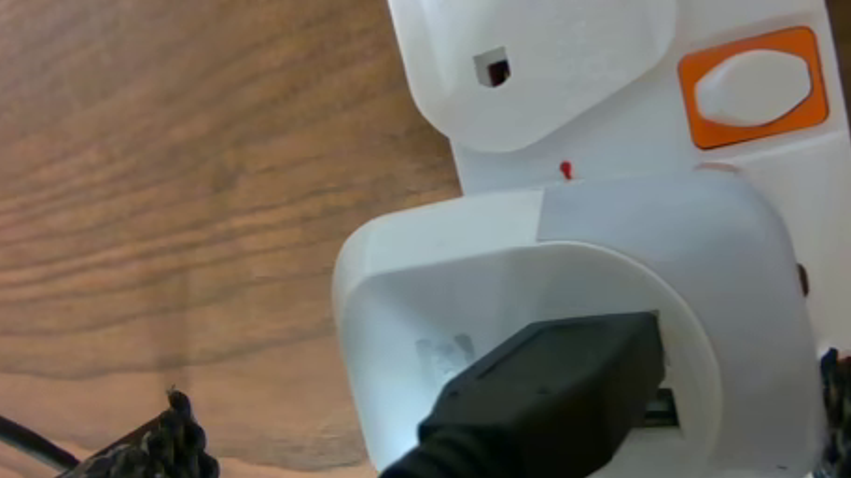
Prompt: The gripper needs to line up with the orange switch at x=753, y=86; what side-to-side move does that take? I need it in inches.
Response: 1.6 in right

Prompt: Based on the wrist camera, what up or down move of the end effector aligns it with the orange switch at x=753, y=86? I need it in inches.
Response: 2.0 in up

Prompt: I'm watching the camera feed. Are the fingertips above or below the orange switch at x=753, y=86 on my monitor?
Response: below

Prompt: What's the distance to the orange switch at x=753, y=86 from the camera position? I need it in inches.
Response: approx. 3.7 in

